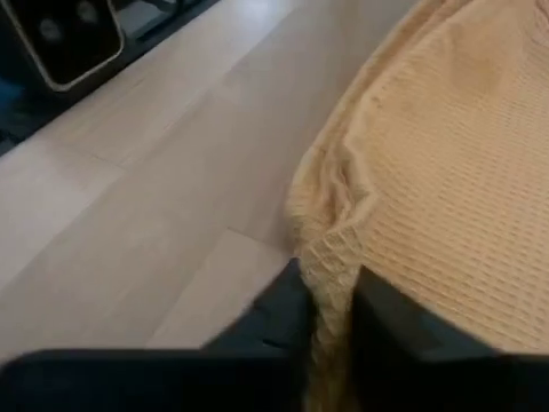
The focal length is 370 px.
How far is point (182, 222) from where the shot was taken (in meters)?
0.13

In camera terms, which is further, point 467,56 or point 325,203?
point 467,56

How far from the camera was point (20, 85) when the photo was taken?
0.15 metres

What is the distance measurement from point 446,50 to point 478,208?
0.08 meters

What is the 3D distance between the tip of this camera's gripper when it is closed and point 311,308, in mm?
25

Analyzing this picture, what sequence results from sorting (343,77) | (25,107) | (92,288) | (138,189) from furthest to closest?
1. (343,77)
2. (25,107)
3. (138,189)
4. (92,288)

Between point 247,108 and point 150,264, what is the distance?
0.08 m

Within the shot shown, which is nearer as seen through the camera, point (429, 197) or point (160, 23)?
point (429, 197)

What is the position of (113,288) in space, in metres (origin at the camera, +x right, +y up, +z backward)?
(-0.047, -0.024, -0.111)

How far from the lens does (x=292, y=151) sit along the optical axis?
14.8 cm

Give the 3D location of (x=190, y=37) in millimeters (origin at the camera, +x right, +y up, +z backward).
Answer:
(-44, 89, -198)

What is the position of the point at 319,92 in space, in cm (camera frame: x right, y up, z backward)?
(2.1, 5.3, -17.3)

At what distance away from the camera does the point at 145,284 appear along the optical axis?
4.42 inches

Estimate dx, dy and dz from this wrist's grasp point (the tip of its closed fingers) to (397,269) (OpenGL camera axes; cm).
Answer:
(2.1, 0.0, -0.1)

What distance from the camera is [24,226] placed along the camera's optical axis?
0.406 ft

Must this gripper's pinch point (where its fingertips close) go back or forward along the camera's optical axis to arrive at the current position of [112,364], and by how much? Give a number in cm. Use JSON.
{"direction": "back", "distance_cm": 7.3}

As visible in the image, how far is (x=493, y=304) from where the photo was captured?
0.10 m

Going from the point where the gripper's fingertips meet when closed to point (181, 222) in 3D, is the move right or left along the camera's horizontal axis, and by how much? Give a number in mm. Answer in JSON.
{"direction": "left", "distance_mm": 47}

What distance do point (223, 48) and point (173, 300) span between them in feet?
0.45

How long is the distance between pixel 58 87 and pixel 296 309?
5.26 inches

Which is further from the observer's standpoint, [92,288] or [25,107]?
[25,107]

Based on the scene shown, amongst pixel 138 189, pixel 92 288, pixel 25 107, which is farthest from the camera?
pixel 25 107

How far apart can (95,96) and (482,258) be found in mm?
165

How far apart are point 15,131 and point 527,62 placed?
0.756 ft

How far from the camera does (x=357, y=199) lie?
0.11m

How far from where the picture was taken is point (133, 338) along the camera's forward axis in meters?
0.10

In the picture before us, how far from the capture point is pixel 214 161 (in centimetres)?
14.3
